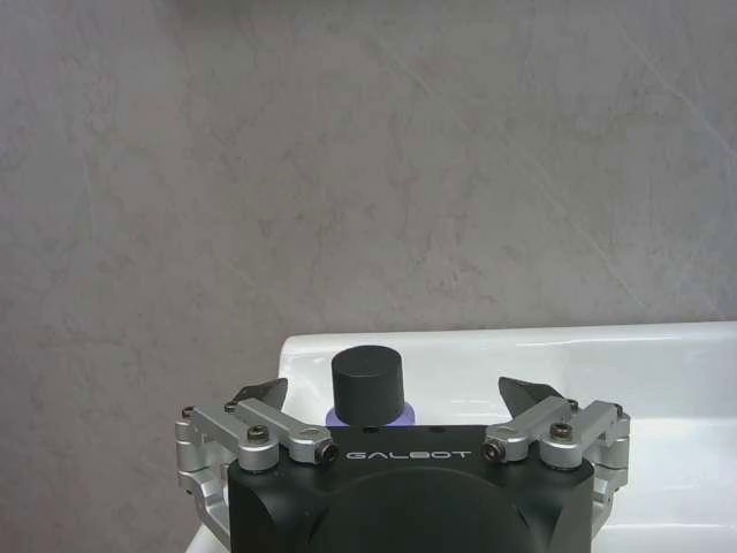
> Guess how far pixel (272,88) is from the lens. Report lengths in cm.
It's roughly 32.4 cm from the lens.
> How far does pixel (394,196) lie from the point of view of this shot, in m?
0.337 m from the camera.
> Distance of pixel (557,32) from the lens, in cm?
Around 29.3 cm.
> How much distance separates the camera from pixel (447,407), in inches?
It's about 13.3 in away.
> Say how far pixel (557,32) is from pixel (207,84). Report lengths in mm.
roughly 245 mm
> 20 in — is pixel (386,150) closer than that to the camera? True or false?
True.
